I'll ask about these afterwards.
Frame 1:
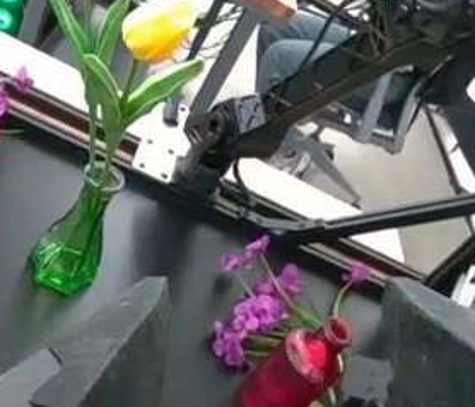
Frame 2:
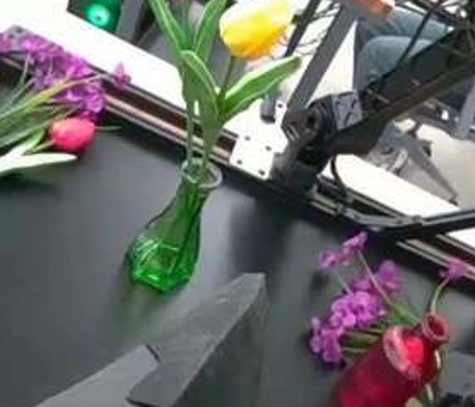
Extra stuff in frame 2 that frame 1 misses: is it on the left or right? left
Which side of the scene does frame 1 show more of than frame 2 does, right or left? right
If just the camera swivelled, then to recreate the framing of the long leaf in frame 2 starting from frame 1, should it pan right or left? left
